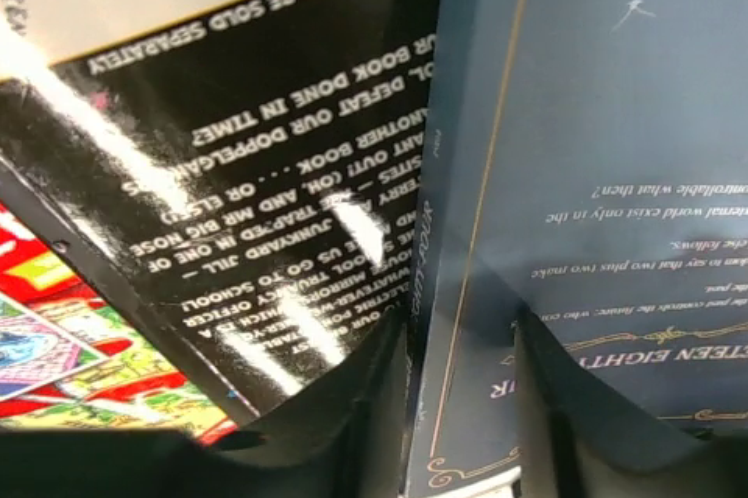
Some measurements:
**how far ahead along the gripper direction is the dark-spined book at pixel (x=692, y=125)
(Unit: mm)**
Roughly 8 mm

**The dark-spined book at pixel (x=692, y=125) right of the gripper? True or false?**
True

